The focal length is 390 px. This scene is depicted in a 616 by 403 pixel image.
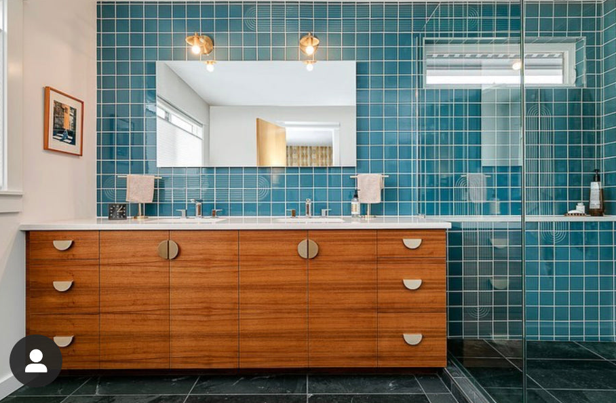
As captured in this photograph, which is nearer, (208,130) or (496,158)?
(496,158)

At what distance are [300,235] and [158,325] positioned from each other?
868 millimetres

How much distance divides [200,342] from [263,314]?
1.17 ft

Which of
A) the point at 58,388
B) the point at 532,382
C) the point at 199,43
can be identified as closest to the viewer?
the point at 532,382

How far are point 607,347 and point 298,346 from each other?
4.45 ft

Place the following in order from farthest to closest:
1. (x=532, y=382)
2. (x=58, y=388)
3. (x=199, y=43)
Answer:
(x=199, y=43), (x=58, y=388), (x=532, y=382)

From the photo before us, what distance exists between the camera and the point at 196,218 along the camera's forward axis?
2555mm

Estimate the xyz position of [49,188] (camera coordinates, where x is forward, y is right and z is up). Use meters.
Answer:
(2.23, -1.47, 0.07)

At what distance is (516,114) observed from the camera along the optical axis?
1.60 meters

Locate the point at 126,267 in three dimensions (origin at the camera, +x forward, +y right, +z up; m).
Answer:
(2.01, -0.94, -0.34)

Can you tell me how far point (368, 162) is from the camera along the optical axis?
2654 millimetres

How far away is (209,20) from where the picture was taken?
2.65 meters

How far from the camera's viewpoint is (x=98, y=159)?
264cm

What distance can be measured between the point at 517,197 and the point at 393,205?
111cm

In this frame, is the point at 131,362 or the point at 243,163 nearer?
the point at 131,362

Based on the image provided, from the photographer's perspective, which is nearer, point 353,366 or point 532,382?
point 532,382

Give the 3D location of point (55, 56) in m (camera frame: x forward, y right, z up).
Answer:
(2.27, -1.47, 0.84)

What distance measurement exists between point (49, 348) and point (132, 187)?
3.25 ft

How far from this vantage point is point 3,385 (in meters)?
1.88

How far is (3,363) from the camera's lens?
1.90 m

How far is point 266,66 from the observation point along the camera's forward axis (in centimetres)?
264

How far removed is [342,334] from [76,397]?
1.33 meters

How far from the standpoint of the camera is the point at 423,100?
2535 mm
